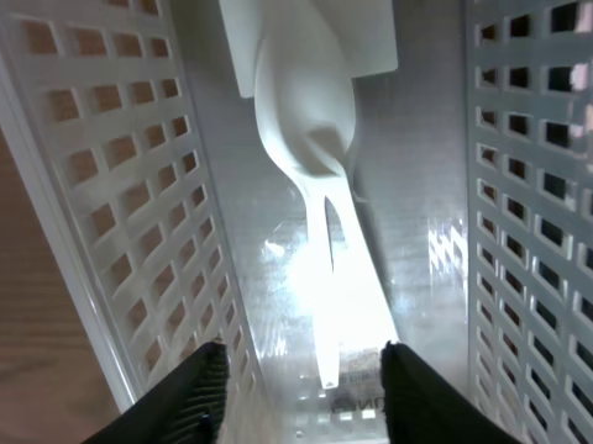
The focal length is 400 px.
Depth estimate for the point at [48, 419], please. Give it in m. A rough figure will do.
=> About 0.23 meters from the camera.
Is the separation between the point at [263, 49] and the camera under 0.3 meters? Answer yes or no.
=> Yes.
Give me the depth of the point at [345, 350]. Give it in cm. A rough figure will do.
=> 20 centimeters.
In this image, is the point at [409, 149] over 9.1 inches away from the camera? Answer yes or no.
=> No.
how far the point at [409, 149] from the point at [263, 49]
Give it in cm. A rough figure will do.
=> The distance is about 7 centimeters.
